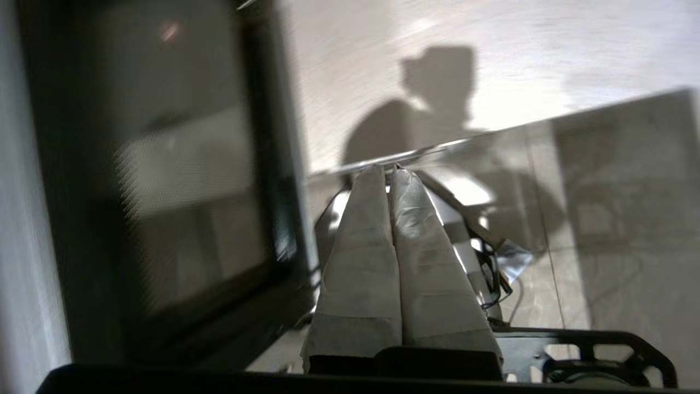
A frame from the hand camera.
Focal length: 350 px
In this image, the depth of the spot at (563, 108) is roughly 32.5 centimeters.
Relative to the spot at (563, 78), the spot at (361, 70) is further back by 5.2 centimeters.
Between the spot at (406, 24) and the spot at (563, 108), the distance is 17.2 centimeters.
The spot at (406, 24) lies at roughly 35.6 centimeters from the camera.
The distance from the camera to the spot at (336, 79) is 38.2 centimeters.
